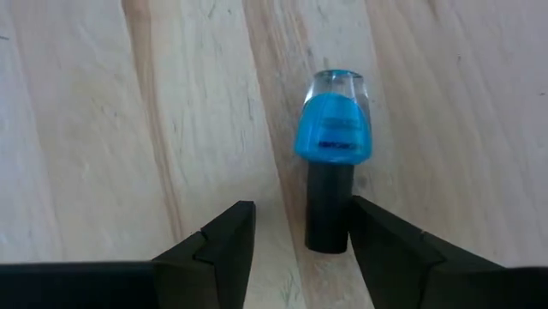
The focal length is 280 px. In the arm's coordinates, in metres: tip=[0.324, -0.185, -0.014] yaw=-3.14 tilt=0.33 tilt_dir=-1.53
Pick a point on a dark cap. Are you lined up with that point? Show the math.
Dark cap: pixel (330, 215)
Going straight down, the gripper lands at: (302, 205)
Error right in the image ≈ 0.008 m
Error up in the image ≈ -0.001 m
Image right, in the arm's axes = (cos(yaw), sin(yaw)) = (cos(-3.14), sin(-3.14)) = (-1.000, -0.002)
Image up, in the arm's axes = (-sin(yaw), cos(yaw)) = (0.002, -1.000)
Move = error right × image right + error up × image up = 0.008 × (-1.000, -0.002) + (-0.001) × (0.002, -1.000) = (-0.008, 0.001) m
New position = tip + move = (0.324, -0.185) + (-0.008, 0.001) = (0.316, -0.184) m
Distance to move = √((-0.008)² + 0.001²) = 0.008 m
Lined up (within 0.02 m)? 0.008 < 0.02, so yes
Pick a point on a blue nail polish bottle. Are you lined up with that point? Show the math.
Blue nail polish bottle: pixel (334, 129)
Going straight down, the gripper lands at: (302, 205)
Error right in the image ≈ 0.009 m
Error up in the image ≈ 0.029 m
Image right, in the arm's axes = (cos(yaw), sin(yaw)) = (cos(-3.14), sin(-3.14)) = (-1.000, -0.002)
Image up, in the arm's axes = (-sin(yaw), cos(yaw)) = (0.002, -1.000)
Move = error right × image right + error up × image up = 0.009 × (-1.000, -0.002) + 0.029 × (0.002, -1.000) = (-0.009, -0.029) m
New position = tip + move = (0.324, -0.185) + (-0.009, -0.029) = (0.315, -0.214) m
Distance to move = √((-0.009)² + (-0.029)²) = 0.030 m
Lined up (within 0.02 m)? 0.030 ≥ 0.02, so no
